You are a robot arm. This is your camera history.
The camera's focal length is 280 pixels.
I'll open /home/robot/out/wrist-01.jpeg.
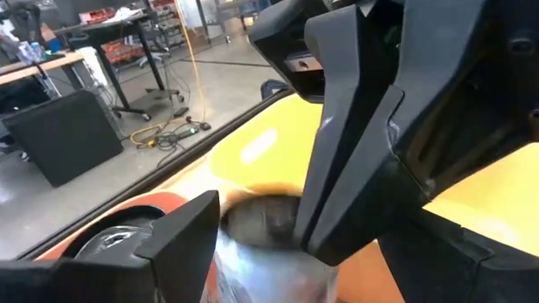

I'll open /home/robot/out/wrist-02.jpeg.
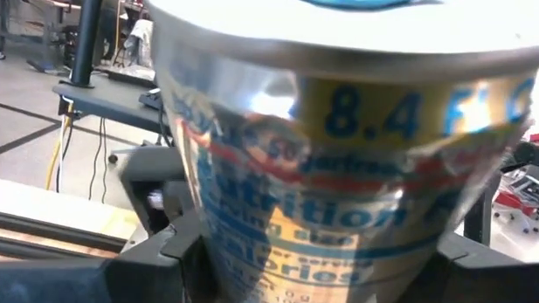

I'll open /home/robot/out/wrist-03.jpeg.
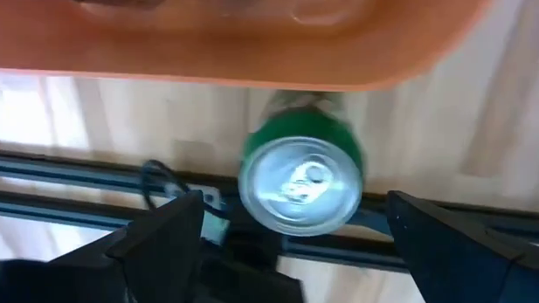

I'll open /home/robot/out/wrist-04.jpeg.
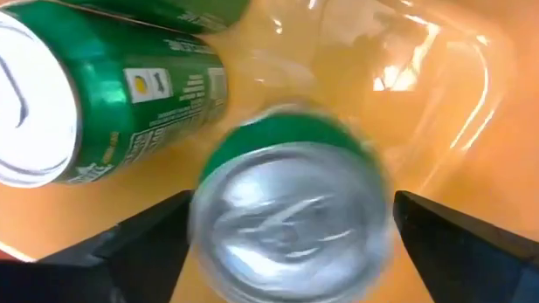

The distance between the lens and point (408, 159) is 0.2 metres.
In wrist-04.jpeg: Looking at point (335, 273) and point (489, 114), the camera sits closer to point (335, 273).
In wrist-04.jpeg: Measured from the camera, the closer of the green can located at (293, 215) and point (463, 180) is the green can located at (293, 215).
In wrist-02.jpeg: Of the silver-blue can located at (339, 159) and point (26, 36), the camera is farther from point (26, 36).
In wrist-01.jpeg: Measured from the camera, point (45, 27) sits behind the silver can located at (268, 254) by 2.5 metres.
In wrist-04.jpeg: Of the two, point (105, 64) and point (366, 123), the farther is point (366, 123).
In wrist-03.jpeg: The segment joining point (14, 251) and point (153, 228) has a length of 0.4 metres.
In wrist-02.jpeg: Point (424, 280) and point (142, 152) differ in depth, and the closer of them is point (424, 280).
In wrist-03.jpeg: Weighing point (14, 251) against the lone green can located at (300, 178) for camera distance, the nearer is the lone green can located at (300, 178).
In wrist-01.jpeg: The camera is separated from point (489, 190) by 0.3 metres.
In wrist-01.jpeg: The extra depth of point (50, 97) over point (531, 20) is 2.2 metres.
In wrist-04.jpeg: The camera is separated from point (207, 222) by 0.1 metres.
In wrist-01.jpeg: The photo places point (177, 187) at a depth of 0.4 metres.
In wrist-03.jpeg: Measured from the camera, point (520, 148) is 0.2 metres away.
